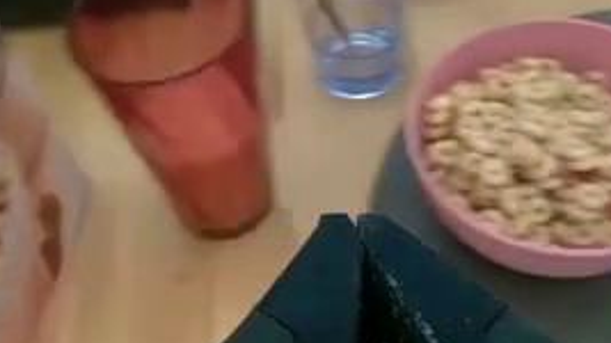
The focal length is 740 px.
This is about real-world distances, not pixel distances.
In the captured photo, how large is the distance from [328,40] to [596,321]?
0.218m

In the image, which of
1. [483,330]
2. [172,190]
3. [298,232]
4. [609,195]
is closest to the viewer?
[483,330]

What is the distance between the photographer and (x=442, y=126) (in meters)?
0.403

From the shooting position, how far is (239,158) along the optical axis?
38.7 centimetres

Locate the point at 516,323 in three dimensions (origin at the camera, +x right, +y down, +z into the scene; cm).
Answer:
(2.0, 1.5, 7.4)

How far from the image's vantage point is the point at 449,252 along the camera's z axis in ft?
1.377

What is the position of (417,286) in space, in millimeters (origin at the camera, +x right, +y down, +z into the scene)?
(12, 12, 81)

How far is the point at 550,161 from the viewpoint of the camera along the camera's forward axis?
368mm

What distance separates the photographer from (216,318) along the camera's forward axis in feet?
1.369

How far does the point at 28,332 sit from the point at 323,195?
7.24 inches

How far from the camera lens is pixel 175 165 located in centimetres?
37.4

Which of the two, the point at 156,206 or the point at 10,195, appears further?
the point at 156,206

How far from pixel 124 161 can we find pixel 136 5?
0.487ft

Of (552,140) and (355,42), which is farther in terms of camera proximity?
(355,42)

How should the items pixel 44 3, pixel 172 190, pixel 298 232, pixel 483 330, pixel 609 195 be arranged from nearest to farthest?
pixel 483 330, pixel 609 195, pixel 172 190, pixel 298 232, pixel 44 3

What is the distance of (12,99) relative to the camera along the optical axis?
1.233 ft

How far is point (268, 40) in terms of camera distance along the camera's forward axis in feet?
1.767

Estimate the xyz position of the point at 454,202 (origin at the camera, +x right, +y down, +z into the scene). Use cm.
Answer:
(7.1, 1.4, 36.1)

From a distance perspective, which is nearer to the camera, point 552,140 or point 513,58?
point 552,140

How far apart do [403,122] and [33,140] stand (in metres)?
0.227

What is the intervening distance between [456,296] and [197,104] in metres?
0.265

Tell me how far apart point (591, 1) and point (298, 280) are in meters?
0.507

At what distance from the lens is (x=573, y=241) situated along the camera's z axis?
36.6cm
